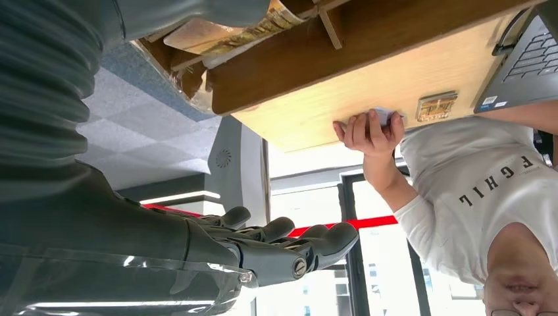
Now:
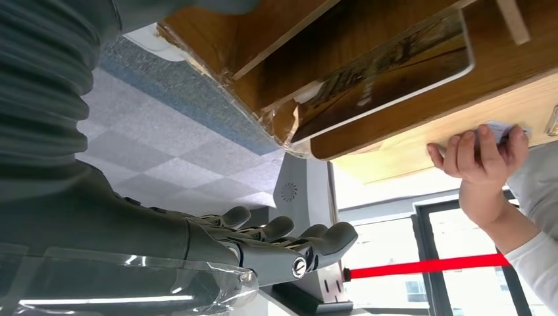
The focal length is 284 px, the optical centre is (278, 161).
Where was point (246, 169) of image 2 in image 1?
[181, 135]
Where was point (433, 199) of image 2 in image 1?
[357, 170]
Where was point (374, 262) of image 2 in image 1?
[303, 226]
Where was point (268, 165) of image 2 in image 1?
[204, 132]
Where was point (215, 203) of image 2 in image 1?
[147, 169]
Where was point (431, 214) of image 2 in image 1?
[354, 184]
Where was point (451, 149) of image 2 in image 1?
[349, 127]
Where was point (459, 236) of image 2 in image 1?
[375, 203]
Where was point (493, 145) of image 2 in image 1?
[378, 125]
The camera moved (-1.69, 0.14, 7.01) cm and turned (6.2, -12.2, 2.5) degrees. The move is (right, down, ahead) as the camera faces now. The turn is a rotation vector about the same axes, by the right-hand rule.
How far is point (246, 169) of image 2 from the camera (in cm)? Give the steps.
In image 1: (181, 135)
Lens distortion: small
Corrected for the turn = (181, 135) rotated by (-6.2, 12.2, -2.5) degrees = (245, 169)
Shift in x = 245 - 246 = -1 px, too small to triangulate
Depth by eye ≈ 234.5 cm
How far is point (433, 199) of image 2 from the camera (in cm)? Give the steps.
In image 1: (357, 170)
Lens distortion: small
Corrected for the turn = (357, 170) rotated by (-6.2, 12.2, -2.5) degrees = (430, 198)
Shift in x = 430 - 433 = -3 px, too small to triangulate
Depth by eye ≈ 300.3 cm
